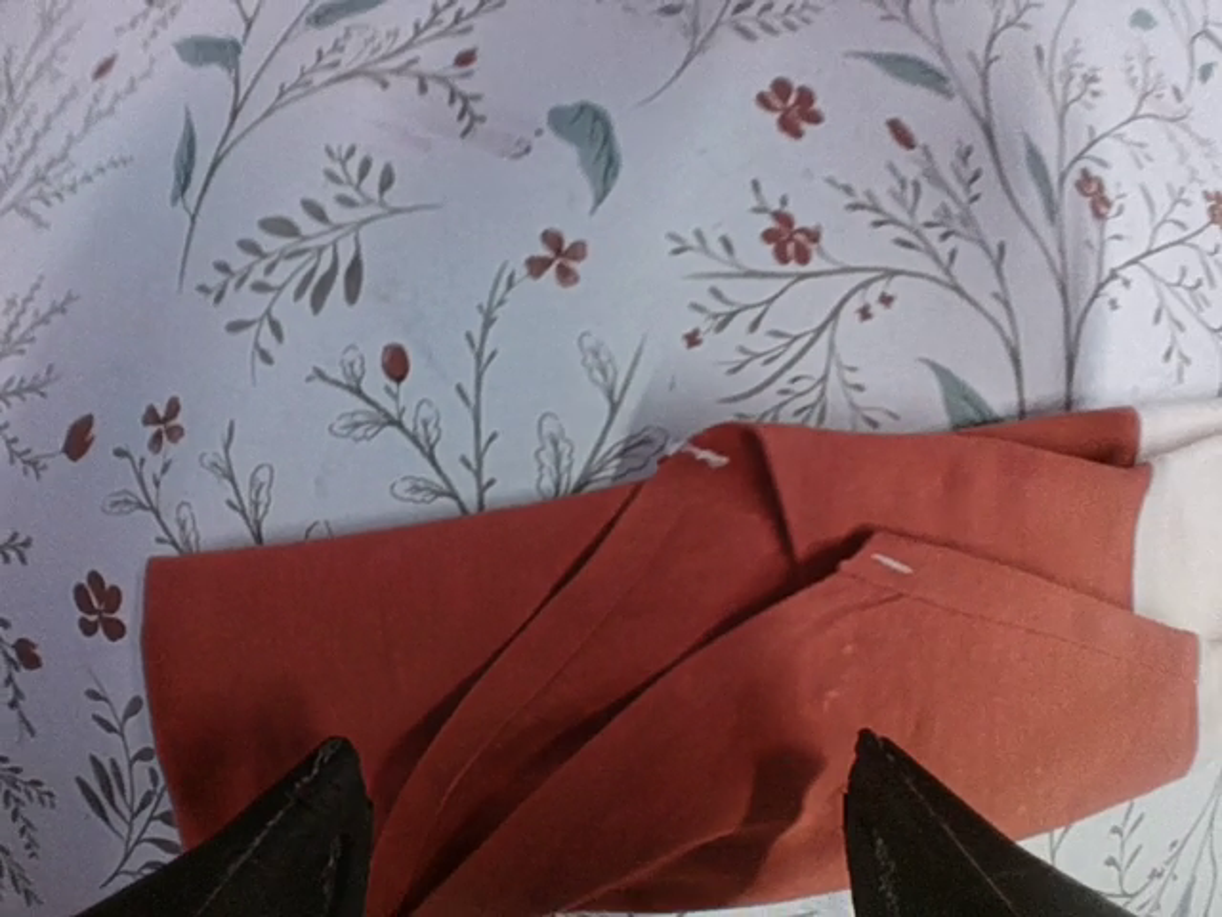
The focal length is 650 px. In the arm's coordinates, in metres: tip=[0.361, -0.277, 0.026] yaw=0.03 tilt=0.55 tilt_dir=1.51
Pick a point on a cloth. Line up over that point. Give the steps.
Cloth: at (531, 673)
Going straight down, the gripper lands at: (604, 754)
Offset right in the picture ≈ -0.013 m
Offset up in the picture ≈ 0.014 m
Picture right, in the arm's axes = (cos(yaw), sin(yaw)) = (cos(0.03), sin(0.03)) = (1.000, 0.030)
Picture up, in the arm's axes = (-sin(yaw), cos(yaw)) = (-0.030, 1.000)
Move = offset right × picture right + offset up × picture up = -0.013 × (1.000, 0.030) + 0.014 × (-0.030, 1.000) = (-0.013, 0.014) m
New position = tip + move = (0.361, -0.277) + (-0.013, 0.014) = (0.348, -0.263) m
Length of the move = √((-0.013)² + 0.014²) = 0.019 m
Lined up before the move (within 0.02 m)? 0.019 < 0.02, so yes
